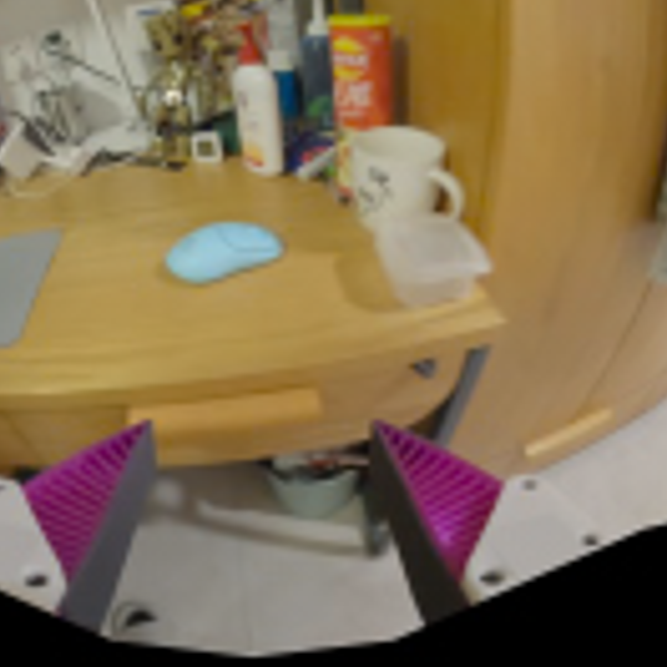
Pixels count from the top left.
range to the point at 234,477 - 1.019 m
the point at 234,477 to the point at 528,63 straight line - 1.007 m
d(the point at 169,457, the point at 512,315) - 0.380 m
